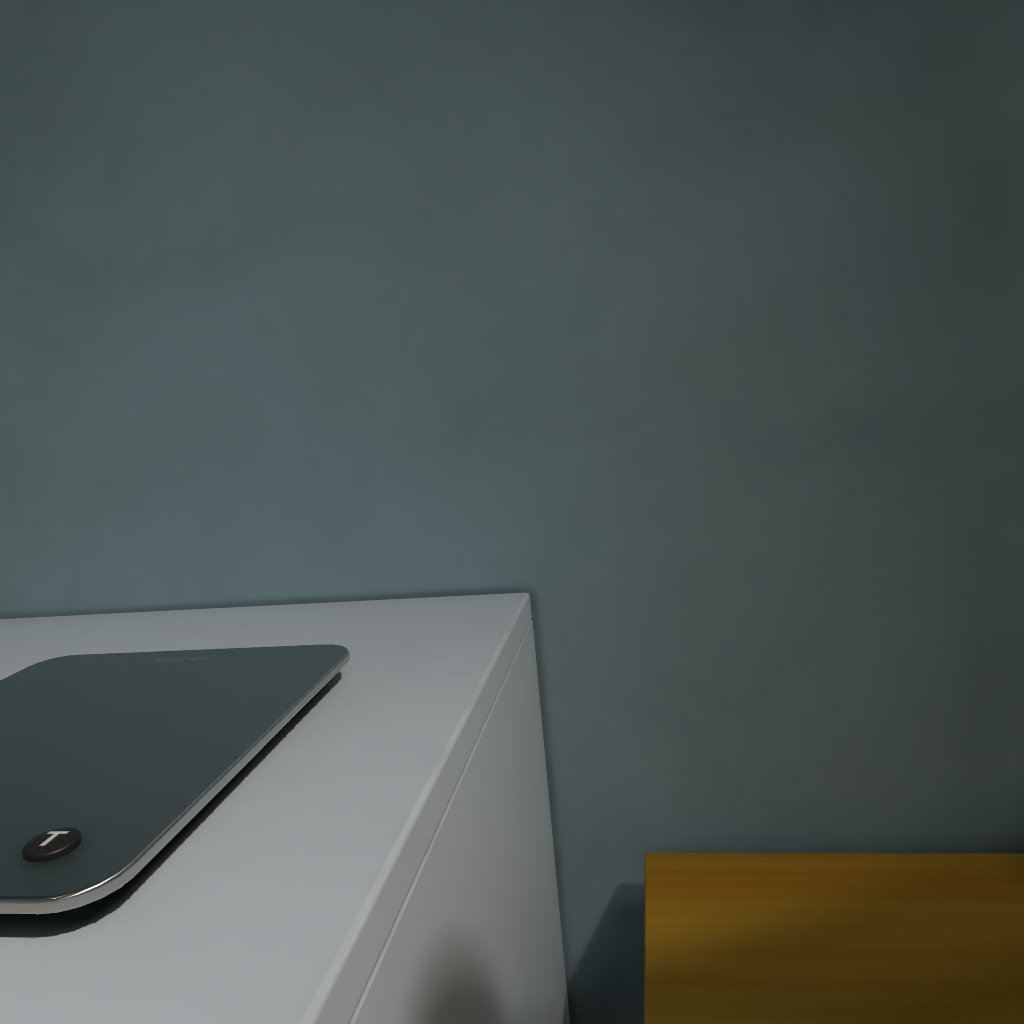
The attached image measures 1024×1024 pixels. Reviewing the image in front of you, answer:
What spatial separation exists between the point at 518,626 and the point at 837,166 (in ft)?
1.214

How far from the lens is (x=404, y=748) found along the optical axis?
381mm

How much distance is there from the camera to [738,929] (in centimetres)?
53.4

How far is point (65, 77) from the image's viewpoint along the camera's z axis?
0.625m

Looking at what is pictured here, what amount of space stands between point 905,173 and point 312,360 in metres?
0.427

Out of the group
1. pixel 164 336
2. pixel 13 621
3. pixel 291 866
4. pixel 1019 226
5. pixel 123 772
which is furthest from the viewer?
pixel 13 621

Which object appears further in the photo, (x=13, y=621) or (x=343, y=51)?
(x=13, y=621)

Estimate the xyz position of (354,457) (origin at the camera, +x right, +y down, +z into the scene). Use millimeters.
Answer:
(-119, -41, 641)

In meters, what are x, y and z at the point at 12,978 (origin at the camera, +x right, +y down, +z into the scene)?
(-0.147, 0.137, 0.249)

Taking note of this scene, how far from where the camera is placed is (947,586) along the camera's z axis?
590mm

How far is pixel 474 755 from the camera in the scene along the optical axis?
0.422 meters

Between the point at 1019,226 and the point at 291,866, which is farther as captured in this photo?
the point at 1019,226

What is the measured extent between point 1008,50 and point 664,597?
0.414 metres

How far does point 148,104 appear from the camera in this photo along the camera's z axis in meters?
0.618

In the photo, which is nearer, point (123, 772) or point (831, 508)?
point (123, 772)

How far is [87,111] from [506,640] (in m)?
0.499

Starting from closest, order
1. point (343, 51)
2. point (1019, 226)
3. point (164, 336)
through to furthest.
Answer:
point (1019, 226), point (343, 51), point (164, 336)

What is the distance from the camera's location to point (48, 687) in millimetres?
457

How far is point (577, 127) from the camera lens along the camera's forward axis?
57.5 centimetres

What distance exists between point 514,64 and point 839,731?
1.721 feet

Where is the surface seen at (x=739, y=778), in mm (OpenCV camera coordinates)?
(172, 201, 637)

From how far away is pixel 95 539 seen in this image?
2.253ft

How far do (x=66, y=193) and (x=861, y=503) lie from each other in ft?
2.063
